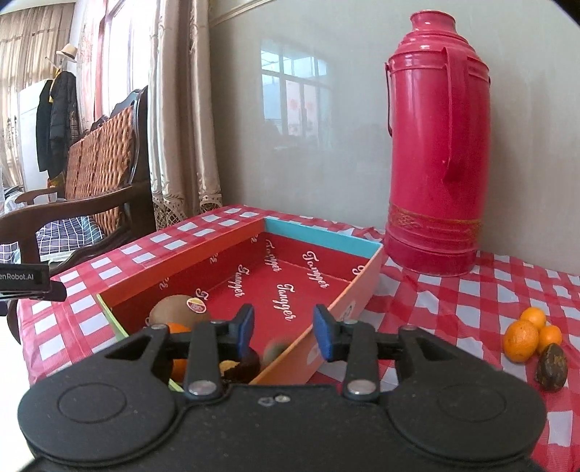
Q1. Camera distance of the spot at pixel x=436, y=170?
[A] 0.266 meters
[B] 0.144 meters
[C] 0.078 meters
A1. A

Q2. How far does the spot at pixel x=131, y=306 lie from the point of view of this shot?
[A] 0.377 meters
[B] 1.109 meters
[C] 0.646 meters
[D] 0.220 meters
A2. D

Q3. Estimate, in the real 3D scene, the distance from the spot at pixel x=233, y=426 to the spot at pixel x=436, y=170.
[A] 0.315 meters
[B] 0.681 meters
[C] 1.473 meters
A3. A

